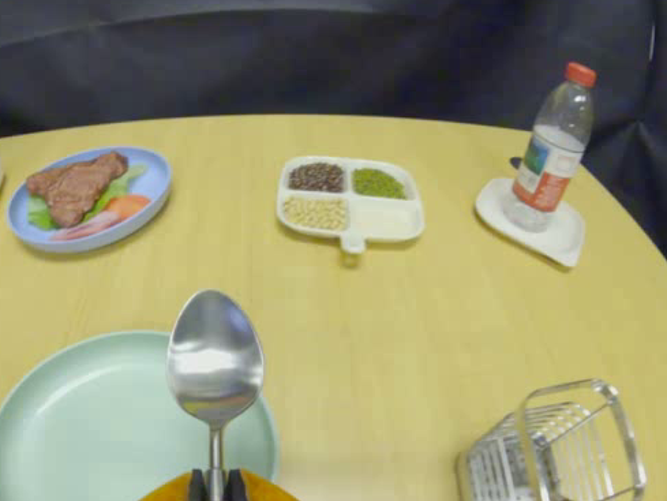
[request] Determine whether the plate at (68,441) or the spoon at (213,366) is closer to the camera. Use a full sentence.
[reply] Of the plate at (68,441) and the spoon at (213,366), the camera is closer to the spoon.
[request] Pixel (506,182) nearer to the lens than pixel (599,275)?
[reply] no
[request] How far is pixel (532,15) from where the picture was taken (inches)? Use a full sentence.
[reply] Looking through the camera, pixel (532,15) is about 28.6 in away.
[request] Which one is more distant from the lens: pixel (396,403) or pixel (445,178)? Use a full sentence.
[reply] Out of pixel (396,403) and pixel (445,178), the one further from the camera is pixel (445,178).
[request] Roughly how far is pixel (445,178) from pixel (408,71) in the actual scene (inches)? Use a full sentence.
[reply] As the crow flies, pixel (445,178) to pixel (408,71) is 15.1 in.
